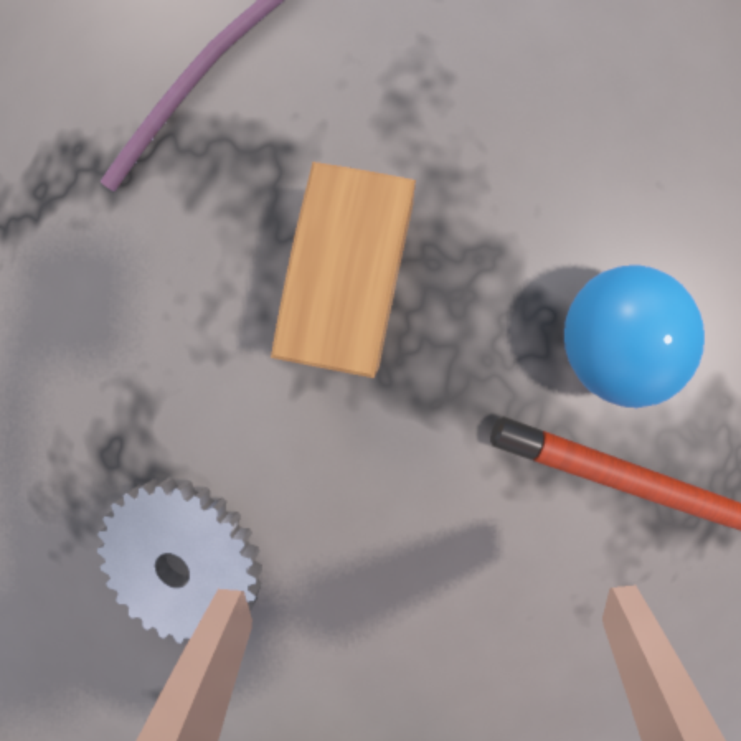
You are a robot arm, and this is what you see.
(1) What vertical jog, in the gripper's own frame, puts the fingertips in line with the pen @ [639, 481]? Don't use digits.
Solution: up: one centimetre
(2) How far to the side of the end effector does the ball @ [634, 335] lie? Don't use digits.
Solution: right: five centimetres
(3) How far forward must the end effector still travel before its fingertips come level with the gear @ [185, 535]? Don't use digits.
Solution: three centimetres
(4) What left-right and up-down translation of the end effector aligns it with the block @ [344, 269], leaving depth alone? Don't use digits.
Solution: left: two centimetres and up: eight centimetres
